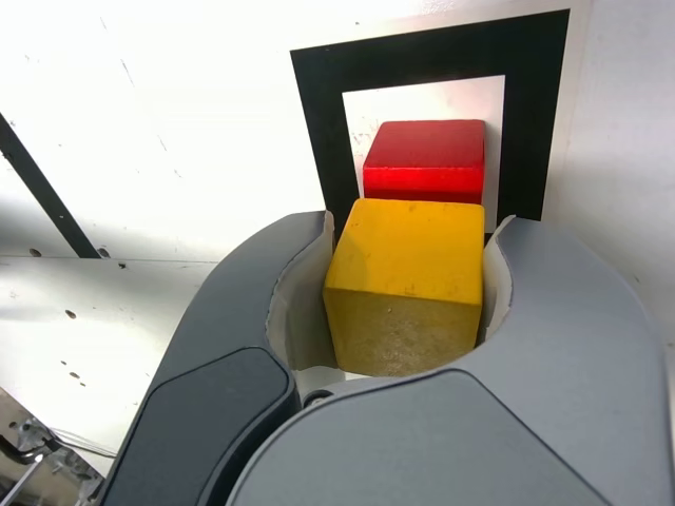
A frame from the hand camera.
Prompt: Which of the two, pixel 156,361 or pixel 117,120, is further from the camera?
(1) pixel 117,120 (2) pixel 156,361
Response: (2)

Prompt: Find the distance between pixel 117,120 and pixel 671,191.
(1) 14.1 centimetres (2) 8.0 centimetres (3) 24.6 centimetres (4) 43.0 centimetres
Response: (3)

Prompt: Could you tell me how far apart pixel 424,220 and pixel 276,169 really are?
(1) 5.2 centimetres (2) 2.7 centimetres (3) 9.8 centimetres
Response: (3)

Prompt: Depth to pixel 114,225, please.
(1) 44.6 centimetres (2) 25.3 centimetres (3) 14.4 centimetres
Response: (2)

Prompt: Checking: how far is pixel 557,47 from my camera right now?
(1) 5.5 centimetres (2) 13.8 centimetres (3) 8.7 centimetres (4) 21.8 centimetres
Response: (2)

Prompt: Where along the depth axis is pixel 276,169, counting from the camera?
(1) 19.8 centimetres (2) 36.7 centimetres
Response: (1)

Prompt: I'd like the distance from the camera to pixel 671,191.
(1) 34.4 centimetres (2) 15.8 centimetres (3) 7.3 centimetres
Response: (2)

